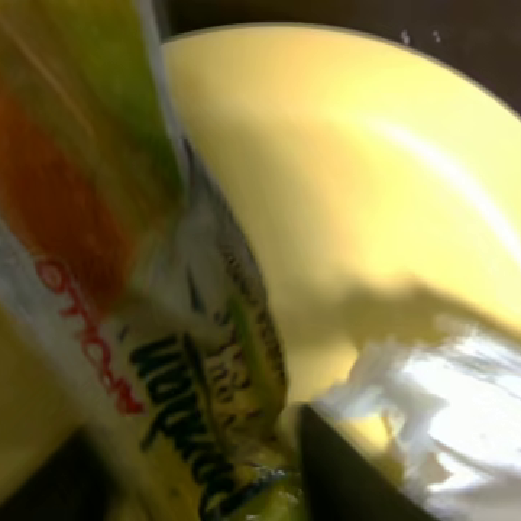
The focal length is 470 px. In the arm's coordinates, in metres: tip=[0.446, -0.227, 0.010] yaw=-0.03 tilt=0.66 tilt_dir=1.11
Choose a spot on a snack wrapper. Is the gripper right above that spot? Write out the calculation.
Snack wrapper: at (126, 261)
Where the gripper would land: (194, 427)
Error right in the picture: about -0.018 m
Error up in the picture: about 0.030 m
Picture right, in the arm's axes = (cos(yaw), sin(yaw)) = (cos(-0.03), sin(-0.03)) = (1.000, -0.030)
Picture up, in the arm's axes = (-sin(yaw), cos(yaw)) = (0.030, 1.000)
Move = error right * picture right + error up * picture up = -0.018 * (1.000, -0.030) + 0.030 * (0.030, 1.000) = (-0.017, 0.031) m
Goal = tip + move = (0.446, -0.227) + (-0.017, 0.031) = (0.429, -0.196) m
Distance to move = sqrt((-0.017)^2 + 0.031^2) = 0.035 m
Lined up (within 0.02 m)? 0.035 >= 0.02, so no
